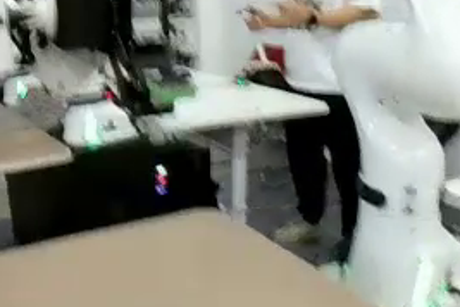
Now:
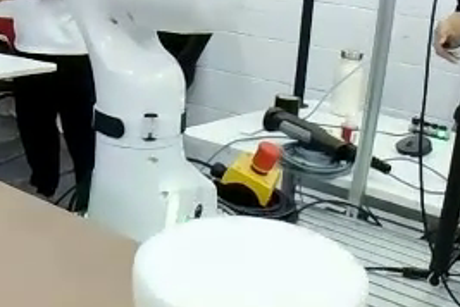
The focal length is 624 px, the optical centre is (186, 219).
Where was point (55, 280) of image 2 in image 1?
out of view
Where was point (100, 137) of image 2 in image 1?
[364, 203]
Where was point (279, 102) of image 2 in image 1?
out of view
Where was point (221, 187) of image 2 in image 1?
out of view
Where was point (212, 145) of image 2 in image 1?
out of view
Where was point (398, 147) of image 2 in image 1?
out of view
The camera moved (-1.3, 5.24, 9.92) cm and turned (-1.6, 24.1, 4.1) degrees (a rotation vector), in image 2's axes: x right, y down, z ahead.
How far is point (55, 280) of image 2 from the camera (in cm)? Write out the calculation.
Match in image 1: out of view, so can't triangulate
Depth: about 46.1 cm
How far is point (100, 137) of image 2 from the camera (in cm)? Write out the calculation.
Match in image 1: (364, 203)
Lens distortion: too large to triangulate
Depth: about 74.5 cm
